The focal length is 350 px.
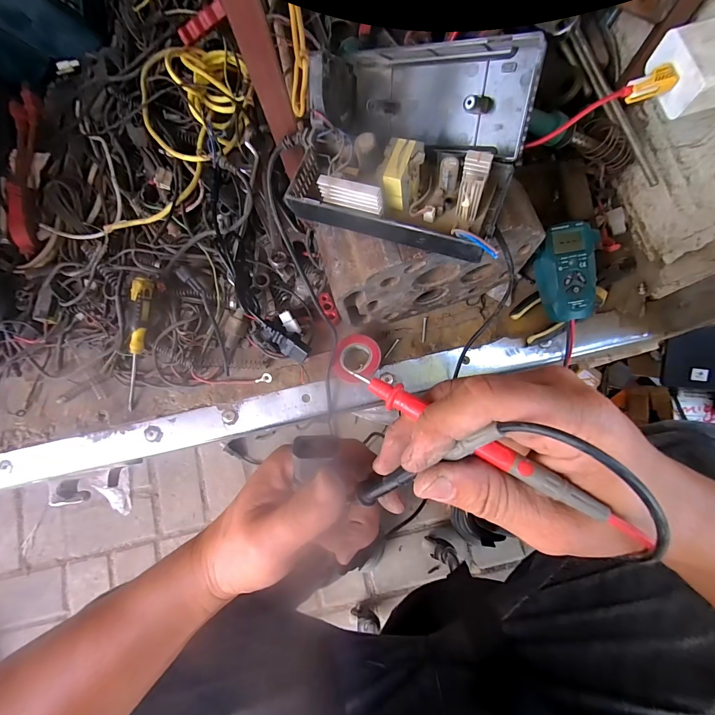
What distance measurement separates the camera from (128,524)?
721mm

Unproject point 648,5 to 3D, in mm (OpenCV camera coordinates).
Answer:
(239, -289, 284)

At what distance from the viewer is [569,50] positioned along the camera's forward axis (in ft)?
1.183

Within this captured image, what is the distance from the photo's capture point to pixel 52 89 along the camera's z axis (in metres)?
0.500

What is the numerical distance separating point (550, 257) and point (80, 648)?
487 millimetres

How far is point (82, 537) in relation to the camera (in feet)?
2.369

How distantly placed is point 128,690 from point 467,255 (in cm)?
34.9

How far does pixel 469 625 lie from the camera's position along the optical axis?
0.341 m

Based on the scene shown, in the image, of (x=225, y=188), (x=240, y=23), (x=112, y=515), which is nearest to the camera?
(x=240, y=23)

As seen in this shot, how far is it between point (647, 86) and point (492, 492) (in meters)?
0.305

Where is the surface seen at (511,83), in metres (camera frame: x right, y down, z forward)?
(0.114, -0.202, 0.256)

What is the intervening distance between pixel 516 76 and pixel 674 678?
436mm

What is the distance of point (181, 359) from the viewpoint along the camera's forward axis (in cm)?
44.5

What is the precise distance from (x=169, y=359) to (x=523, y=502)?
0.439m

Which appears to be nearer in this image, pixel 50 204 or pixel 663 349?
pixel 50 204

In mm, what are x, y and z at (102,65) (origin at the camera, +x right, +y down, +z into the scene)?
(-357, -410, 486)

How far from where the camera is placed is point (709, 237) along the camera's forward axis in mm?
335

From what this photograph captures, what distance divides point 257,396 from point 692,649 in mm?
431

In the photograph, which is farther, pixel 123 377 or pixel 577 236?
pixel 123 377

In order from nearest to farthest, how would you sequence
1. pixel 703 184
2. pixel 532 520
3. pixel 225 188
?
pixel 532 520
pixel 703 184
pixel 225 188

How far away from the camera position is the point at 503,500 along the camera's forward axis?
13.5 centimetres

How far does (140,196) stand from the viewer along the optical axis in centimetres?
46.9

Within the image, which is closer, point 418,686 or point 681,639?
point 681,639
